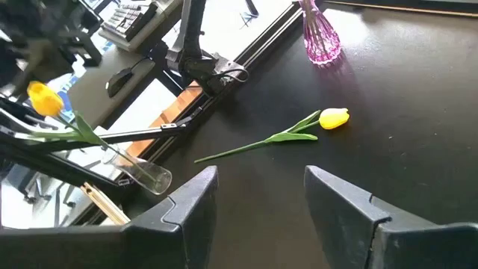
Input: Which direction of camera yaw, right or left, would bring the yellow bloom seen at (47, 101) closer to the middle of the image?
Output: left
Input: Is the yellow bloom lost if only the right half of the frame is kept?
Output: yes
